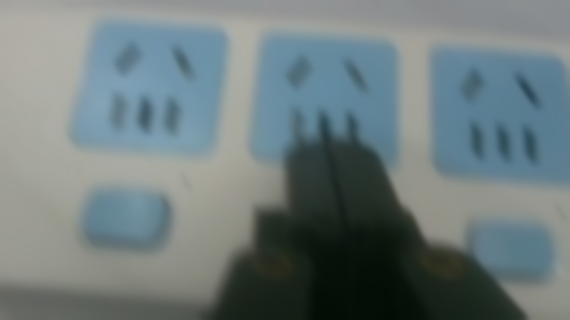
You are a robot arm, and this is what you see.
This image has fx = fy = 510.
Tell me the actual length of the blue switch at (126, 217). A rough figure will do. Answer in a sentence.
It's about 0.02 meters long.
